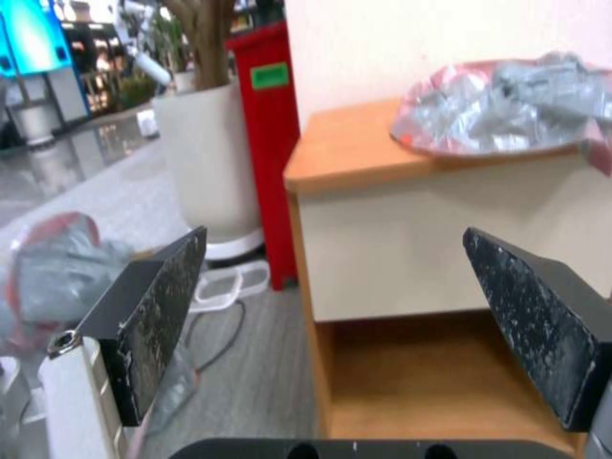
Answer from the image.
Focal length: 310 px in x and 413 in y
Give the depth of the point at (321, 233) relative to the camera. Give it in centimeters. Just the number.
38.4
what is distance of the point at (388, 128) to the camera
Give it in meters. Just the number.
0.453
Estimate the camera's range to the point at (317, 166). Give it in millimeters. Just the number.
374
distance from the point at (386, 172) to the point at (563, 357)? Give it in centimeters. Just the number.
26.9
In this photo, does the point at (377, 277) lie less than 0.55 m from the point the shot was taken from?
Yes
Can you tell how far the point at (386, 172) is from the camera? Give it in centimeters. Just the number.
33.7
